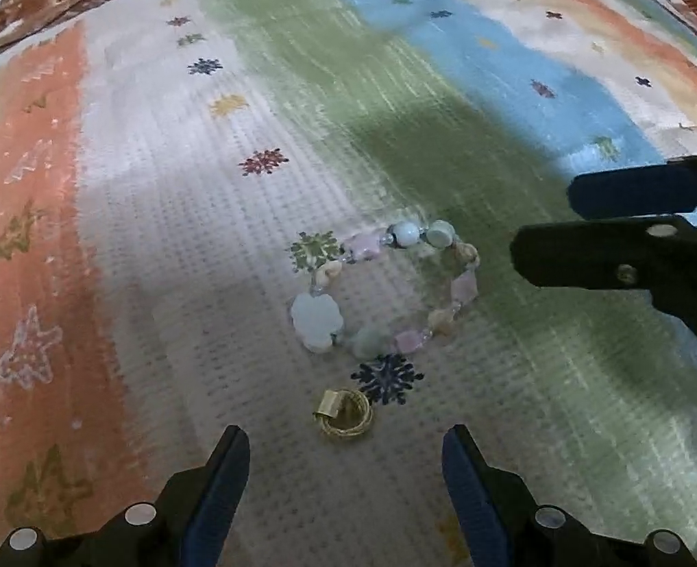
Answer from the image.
Query: What distance separates the striped cloth at (133, 264) from pixel (283, 195)? Say it as you would aloud.
Result: seventy-two millimetres
Query: what is distance of pixel (229, 94) to the camera
Say it as you would aloud.
Result: two hundred twenty-eight millimetres
Query: Tell which is farther away: pixel (5, 172) or the striped cloth at (133, 264).
Result: pixel (5, 172)
Query: Depth comparison between pixel (272, 68) and pixel (290, 225): which is farther?
Result: pixel (272, 68)
Query: In this picture, how far from the camera is pixel (602, 141)? Say it as you would aloud.
Result: two hundred twenty millimetres
Query: I want to know how far pixel (283, 195) is from the camera. Say it as you would aloud.
Result: one hundred eighty-three millimetres
Query: Can you estimate how far pixel (290, 225) is from pixel (5, 172)? Say it as you would aloud.
Result: two hundred five millimetres
Query: depth from camera for pixel (386, 58)
Say it as you would aloud.
Result: two hundred fifty-four millimetres
